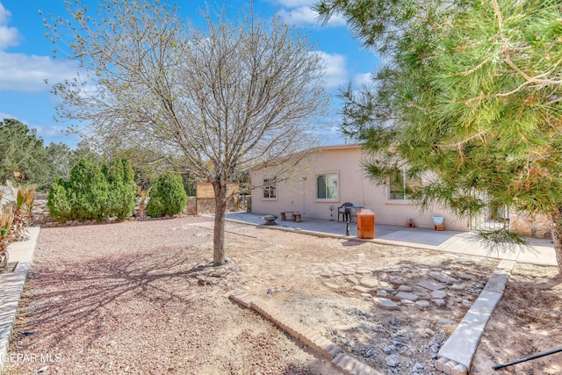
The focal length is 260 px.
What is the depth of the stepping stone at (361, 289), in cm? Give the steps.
Edges: (353, 287), (371, 291)
Actual span ~ 32.1 cm
Apparent span = sqrt((371 - 353)**2 + (291 - 287)**2) = 18 px
Depth = focal length * actual span / apparent span = 260 * 32.1 / 18 = 463.7 cm
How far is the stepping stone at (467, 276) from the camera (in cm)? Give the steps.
Edges: (456, 274), (476, 278)
Actual span ~ 38.5 cm
Apparent span = sqrt((476 - 456)**2 + (278 - 274)**2) = 20 px
Depth = focal length * actual span / apparent span = 260 * 38.5 / 20 = 500.5 cm
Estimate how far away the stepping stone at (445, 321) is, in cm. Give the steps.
Edges: (436, 321), (454, 321)
Actual span ~ 23.5 cm
Apparent span = 454 - 436 = 18 px
Depth = focal length * actual span / apparent span = 260 * 23.5 / 18 = 339.4 cm
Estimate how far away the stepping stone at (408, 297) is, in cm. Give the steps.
Edges: (395, 295), (418, 298)
Actual span ~ 37.3 cm
Apparent span = sqrt((418 - 395)**2 + (298 - 295)**2) = 23 px
Depth = focal length * actual span / apparent span = 260 * 37.3 / 23 = 421.7 cm
